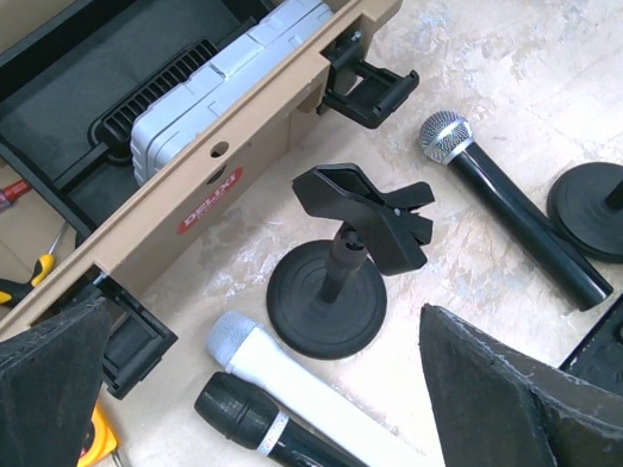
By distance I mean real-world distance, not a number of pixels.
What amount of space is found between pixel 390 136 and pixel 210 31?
0.695ft

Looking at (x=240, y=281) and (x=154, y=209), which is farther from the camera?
(x=240, y=281)

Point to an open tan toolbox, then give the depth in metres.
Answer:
(138, 194), 0.312 metres

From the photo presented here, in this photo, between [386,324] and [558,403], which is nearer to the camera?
[558,403]

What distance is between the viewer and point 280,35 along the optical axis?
0.396 metres

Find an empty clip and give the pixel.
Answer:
(342, 285)

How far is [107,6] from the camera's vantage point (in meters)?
0.446

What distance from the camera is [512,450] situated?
89mm

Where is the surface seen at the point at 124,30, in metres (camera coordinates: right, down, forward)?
(-0.175, -0.190, 0.469)

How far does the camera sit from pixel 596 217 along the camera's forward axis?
0.507 meters

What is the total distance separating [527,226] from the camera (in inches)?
18.95

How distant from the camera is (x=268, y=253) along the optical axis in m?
0.489

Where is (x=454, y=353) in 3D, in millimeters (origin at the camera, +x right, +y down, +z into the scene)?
(33, 27, 118)

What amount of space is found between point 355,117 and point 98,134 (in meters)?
0.230

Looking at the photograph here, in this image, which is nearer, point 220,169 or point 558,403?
point 558,403

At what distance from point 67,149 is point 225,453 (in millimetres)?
298

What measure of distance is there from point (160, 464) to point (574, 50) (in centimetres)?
61.6

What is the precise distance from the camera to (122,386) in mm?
307

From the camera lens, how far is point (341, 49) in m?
0.382
